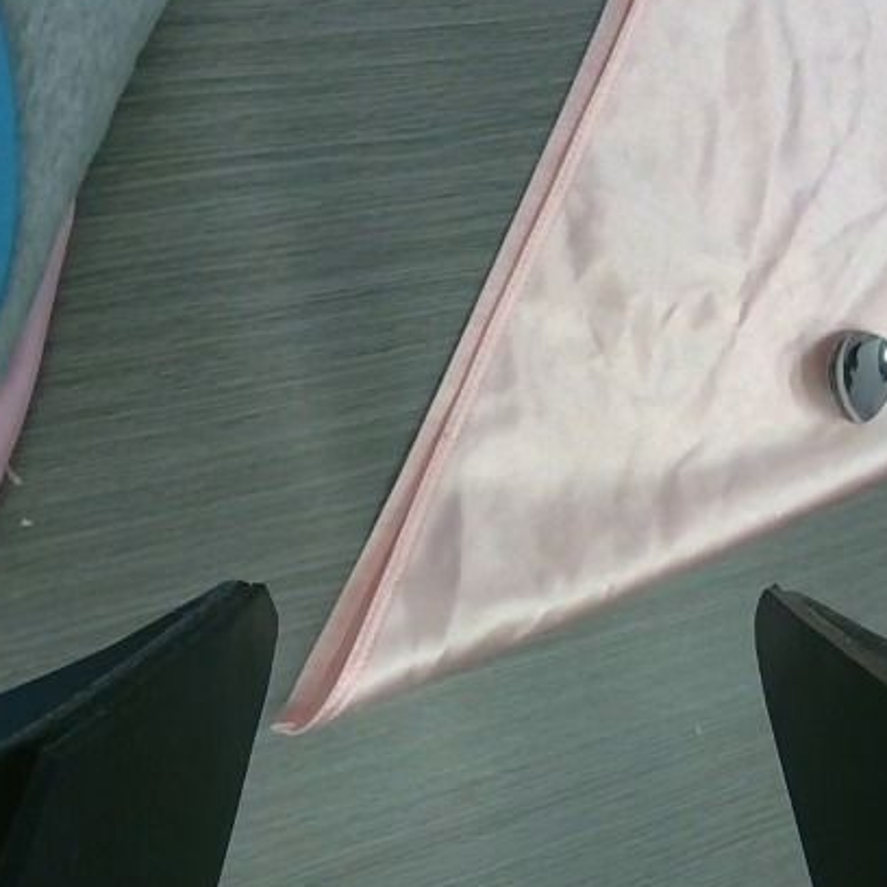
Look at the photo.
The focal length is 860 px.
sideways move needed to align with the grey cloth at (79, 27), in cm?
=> 12.2cm left.
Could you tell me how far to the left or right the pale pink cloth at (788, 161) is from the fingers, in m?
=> 0.112m right.
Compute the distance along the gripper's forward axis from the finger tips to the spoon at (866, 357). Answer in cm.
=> 19.9cm.
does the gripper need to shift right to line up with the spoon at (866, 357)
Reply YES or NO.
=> YES.
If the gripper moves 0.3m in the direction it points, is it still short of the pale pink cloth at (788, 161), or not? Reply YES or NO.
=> NO.
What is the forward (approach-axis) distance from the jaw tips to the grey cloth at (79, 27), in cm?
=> 17.2cm.
